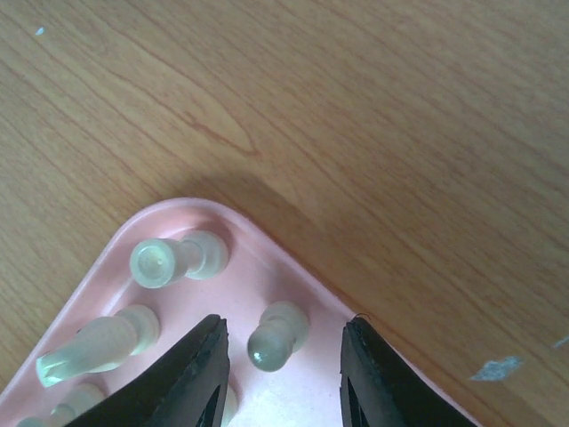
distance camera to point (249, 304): 12 cm.
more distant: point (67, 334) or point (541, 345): Point (67, 334).
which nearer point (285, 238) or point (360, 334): Point (360, 334).
